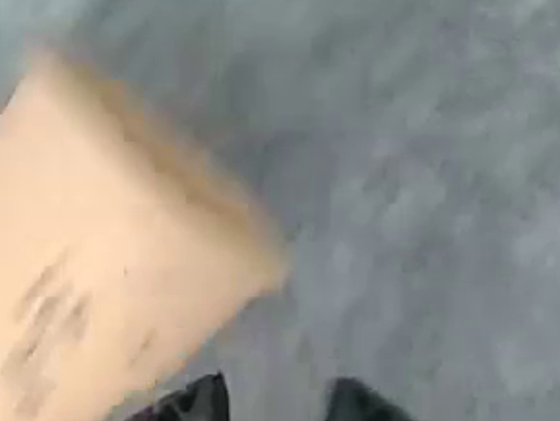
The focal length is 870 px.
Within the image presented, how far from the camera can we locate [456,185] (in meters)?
0.234

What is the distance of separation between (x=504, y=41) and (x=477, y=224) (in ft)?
0.163

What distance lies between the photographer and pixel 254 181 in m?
0.236

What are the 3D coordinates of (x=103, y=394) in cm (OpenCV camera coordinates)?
(-3.6, 3.8, 18.0)

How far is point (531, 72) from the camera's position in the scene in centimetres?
23.7

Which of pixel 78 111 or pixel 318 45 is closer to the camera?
pixel 78 111

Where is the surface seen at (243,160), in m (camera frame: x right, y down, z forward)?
(-0.010, -0.014, 0.237)

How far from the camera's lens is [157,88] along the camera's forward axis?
0.239 meters

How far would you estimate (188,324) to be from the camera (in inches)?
6.77

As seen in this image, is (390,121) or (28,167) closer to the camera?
(28,167)

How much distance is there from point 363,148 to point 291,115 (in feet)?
0.070

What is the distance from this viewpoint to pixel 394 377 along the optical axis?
230 millimetres

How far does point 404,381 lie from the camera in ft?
0.752

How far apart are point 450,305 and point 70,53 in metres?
0.122

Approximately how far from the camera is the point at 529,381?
0.228 meters

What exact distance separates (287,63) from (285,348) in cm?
7.7

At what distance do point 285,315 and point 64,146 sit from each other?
0.090 m

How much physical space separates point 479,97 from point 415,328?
64 mm

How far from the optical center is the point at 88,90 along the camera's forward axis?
0.555 ft

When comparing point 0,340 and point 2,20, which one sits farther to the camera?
point 2,20

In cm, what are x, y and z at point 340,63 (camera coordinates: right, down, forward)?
(1.6, -4.0, 23.9)
